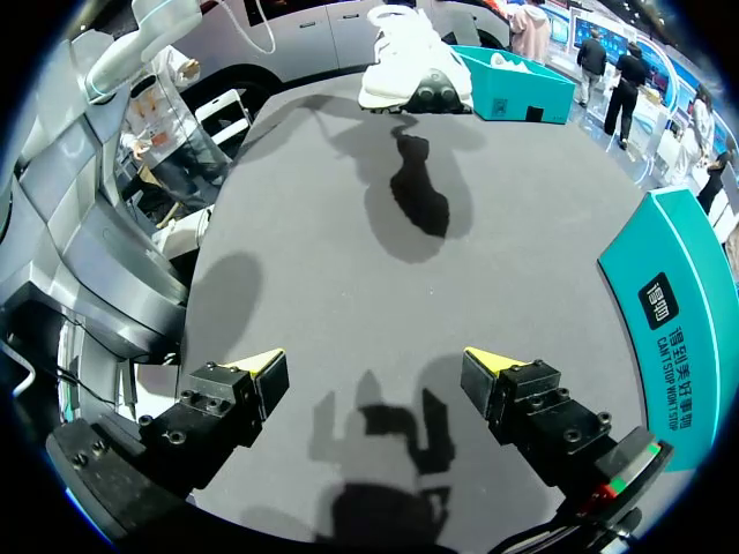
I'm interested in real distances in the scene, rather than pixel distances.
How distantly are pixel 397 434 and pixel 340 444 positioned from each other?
57 millimetres

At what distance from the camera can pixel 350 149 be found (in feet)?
1.432

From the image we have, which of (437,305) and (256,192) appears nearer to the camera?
(437,305)

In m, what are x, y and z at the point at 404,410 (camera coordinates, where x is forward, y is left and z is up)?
(0.202, -0.031, -0.136)

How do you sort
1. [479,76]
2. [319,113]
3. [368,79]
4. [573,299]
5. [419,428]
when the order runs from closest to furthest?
1. [368,79]
2. [419,428]
3. [573,299]
4. [479,76]
5. [319,113]

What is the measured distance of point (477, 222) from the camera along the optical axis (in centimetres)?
30.4

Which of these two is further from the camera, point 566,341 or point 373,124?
point 373,124

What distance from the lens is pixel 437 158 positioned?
387 millimetres

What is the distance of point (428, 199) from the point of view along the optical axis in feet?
1.104

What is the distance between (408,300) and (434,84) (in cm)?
20.8

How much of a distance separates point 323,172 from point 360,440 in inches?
15.91

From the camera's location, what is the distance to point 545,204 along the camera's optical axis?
30.5cm

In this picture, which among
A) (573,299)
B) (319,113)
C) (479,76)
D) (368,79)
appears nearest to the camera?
(368,79)

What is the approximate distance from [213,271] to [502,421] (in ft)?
1.310

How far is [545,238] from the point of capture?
0.902 feet

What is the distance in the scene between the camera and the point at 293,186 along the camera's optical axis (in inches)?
15.76

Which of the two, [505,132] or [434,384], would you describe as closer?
[434,384]

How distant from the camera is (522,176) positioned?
344mm

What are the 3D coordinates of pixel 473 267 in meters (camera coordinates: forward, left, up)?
(0.271, -0.120, -0.001)

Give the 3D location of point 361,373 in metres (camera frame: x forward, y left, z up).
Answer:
(0.228, 0.010, -0.106)

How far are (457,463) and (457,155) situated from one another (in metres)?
0.451

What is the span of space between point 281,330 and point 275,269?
8.8 centimetres

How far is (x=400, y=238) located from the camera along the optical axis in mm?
307
